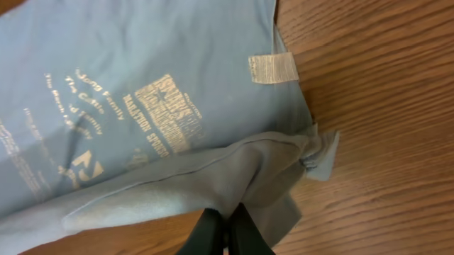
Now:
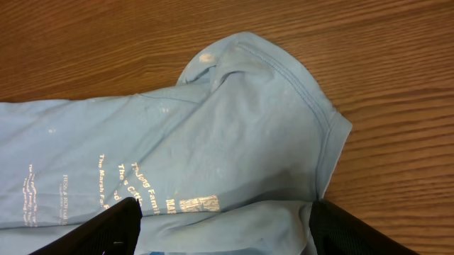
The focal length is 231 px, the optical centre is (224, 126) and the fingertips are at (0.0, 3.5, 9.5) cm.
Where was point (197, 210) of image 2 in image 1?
[156, 96]
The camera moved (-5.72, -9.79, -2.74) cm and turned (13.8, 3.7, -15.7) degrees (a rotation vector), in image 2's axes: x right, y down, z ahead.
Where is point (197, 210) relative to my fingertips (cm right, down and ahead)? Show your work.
In image 1: (156, 96)
Lens distortion: small
Without the rotation = (156, 96) rotated by (-13.8, -3.7, 15.7) degrees = (144, 132)
Parallax in y = 132 - 210 = -78 px
Pixels from centre = 132 - 126 = 6 px
Depth = (focal length × move down - pixels from centre × move ahead) / parallax = (231 × (-9.79) - 6 × (-2.74)) / (-78) = (-2261.49 - (-16.44)) / (-78) = -2245.05 / (-78) = 28.8 cm
Right of the camera = (x - centre x) × depth / focal length = (197 - 224) × 28.8 / 231 = -3.4 cm
Down from the camera = (y - centre y) × depth / focal length = (210 - 126) × 28.8 / 231 = 10.5 cm
From the fingertips = (right, down, depth) - fingertips = (-3.4, 10.5, 28.8) - (0.0, 3.5, 9.5) = (-3.4, 7.0, 19.3) cm
Would the fingertips close on that exact spot? no
